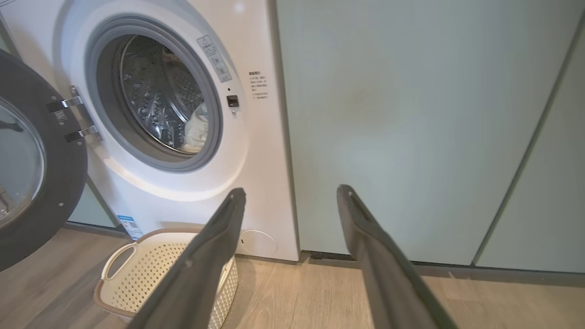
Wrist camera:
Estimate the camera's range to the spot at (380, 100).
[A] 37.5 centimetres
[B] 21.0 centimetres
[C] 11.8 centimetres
A
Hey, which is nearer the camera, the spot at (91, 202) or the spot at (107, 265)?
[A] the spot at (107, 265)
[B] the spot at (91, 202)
A
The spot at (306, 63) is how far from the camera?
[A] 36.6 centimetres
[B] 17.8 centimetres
A
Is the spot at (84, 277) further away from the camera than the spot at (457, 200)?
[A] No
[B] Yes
B
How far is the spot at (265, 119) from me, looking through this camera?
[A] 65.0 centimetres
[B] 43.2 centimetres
B
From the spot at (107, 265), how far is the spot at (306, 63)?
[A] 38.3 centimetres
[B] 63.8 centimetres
B
